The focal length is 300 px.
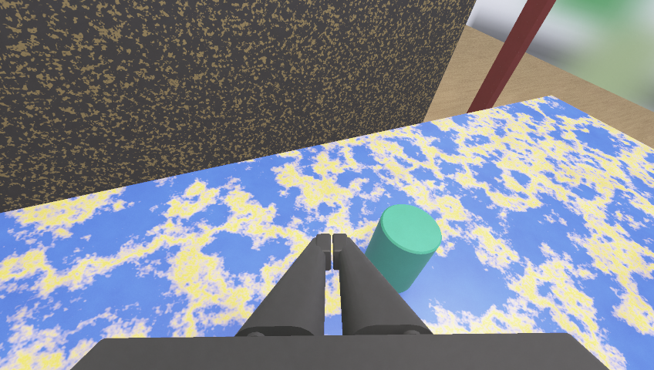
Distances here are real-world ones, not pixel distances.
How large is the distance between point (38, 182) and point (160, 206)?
1.493 feet

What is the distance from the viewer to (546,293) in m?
0.306

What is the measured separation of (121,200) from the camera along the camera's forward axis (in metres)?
0.303

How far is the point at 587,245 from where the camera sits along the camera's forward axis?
0.367 meters

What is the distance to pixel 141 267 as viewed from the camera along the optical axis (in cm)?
25.7

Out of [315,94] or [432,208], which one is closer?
[432,208]

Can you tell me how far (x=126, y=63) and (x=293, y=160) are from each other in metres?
0.364

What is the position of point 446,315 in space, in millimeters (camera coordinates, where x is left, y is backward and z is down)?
(-106, -271, 116)

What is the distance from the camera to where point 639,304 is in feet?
1.035

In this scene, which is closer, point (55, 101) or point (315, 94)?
point (55, 101)

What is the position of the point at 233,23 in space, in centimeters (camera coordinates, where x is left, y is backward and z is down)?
(17.1, -55.7, -29.6)

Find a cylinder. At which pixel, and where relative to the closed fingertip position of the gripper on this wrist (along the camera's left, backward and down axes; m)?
(403, 244), offset (-0.057, -0.088, 0.018)

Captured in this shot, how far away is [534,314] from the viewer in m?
0.286

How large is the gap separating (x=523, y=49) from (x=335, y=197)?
1775 millimetres

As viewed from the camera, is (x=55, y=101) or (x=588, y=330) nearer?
(x=588, y=330)

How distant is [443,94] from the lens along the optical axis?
2.671m

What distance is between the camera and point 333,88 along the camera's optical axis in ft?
2.551

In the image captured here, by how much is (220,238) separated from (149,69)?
1.358 feet
